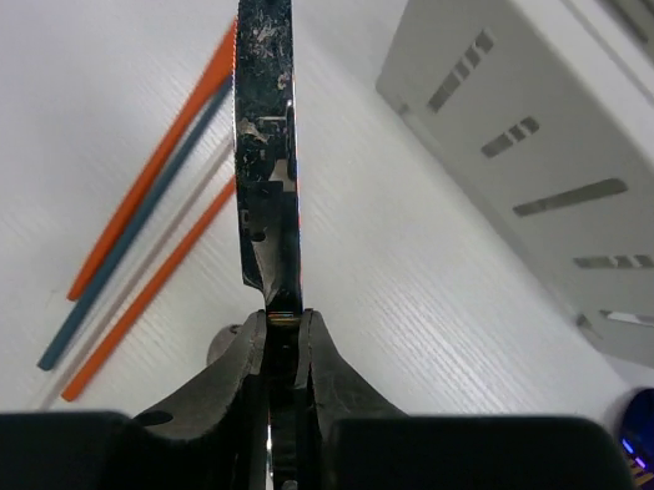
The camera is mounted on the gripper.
(1) Roughly how far is the iridescent spoon seen at (653, 423) from the white slatted caddy seen at (553, 117) in the actual scene? [cm] Round it. Reply in plain English.
Solution: The white slatted caddy seen at (553, 117) lies at a distance from the iridescent spoon seen at (653, 423) of about 19 cm.
(2) Judging by depth only, is the iridescent spoon seen at (653, 423) nearer to the viewer than the white slatted caddy seen at (553, 117)?
Solution: No.
(3) From where this photo was taken, how far away is the silver blade seen at (268, 142)? [cm] Round it. Reply in plain English.
Solution: Seen from the camera, the silver blade seen at (268, 142) lies at a depth of 13 cm.
